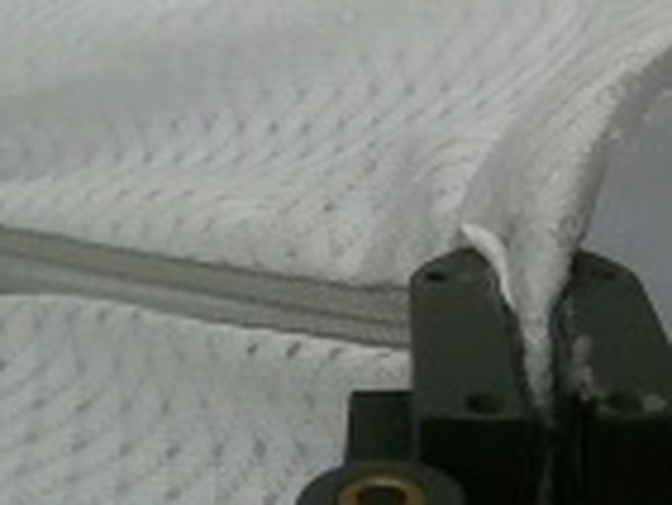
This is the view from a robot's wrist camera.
By how much does the camera's distance to the surface at 293,178 exceed its distance to the surface at 631,393? Round it.
=> approximately 11 centimetres
the depth at the surface at 88,316? Round it.
=> approximately 18 centimetres
From the camera, how far is the surface at 50,354? Round it.
=> approximately 18 centimetres
Looking at this photo, what's the depth of the surface at 331,35? Round it.
=> approximately 20 centimetres
Distance of the surface at 145,226 from the lens? Round it.
=> approximately 19 centimetres
From this vantage point, how far off is the surface at 316,145? Round it.
=> approximately 19 centimetres
